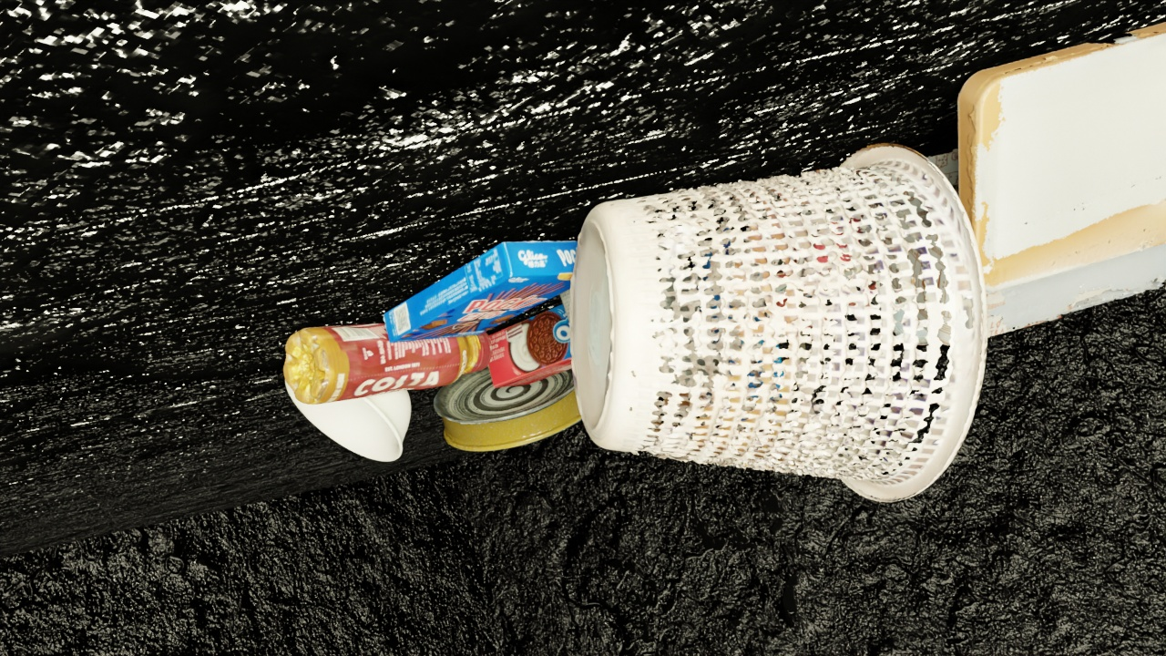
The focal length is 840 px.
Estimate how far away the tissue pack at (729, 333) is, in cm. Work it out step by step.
Opposite edges: (726, 215), (729, 423)
Real size: about 17.2 cm
Size in pixels = sqrt((729 - 726)^2 + (423 - 215)^2) = 208 px
Distance from the camera = focal length * real size / size in pixels = 840 * 17.2 / 208 = 69.5 cm
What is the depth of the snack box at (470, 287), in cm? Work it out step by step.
Opposite edges: (388, 338), (577, 244)
Real size: about 15.5 cm
Size in pixels = sqrt((577 - 388)^2 + (338 - 244)^2) = 211 px
Distance from the camera = focal length * real size / size in pixels = 840 * 15.5 / 211 = 61.7 cm
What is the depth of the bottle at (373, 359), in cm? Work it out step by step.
Opposite edges: (283, 368), (490, 351)
Real size: about 16.8 cm
Size in pixels = sqrt((490 - 283)^2 + (368 - 351)^2) = 208 px
Distance from the camera = focal length * real size / size in pixels = 840 * 16.8 / 208 = 67.8 cm
